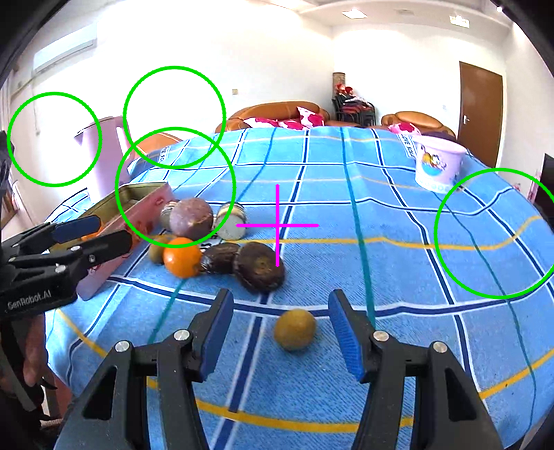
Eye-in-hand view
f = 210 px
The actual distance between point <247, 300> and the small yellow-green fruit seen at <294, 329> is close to 5cm.
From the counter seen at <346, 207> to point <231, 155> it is 31cm.
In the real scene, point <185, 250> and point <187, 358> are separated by 12cm, point to point.
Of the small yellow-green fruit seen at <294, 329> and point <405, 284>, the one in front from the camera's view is the small yellow-green fruit seen at <294, 329>.
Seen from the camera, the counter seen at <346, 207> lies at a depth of 25cm.
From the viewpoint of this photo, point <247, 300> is 16cm away.
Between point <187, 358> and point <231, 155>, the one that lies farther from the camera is point <231, 155>.
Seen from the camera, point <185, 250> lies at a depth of 17cm.
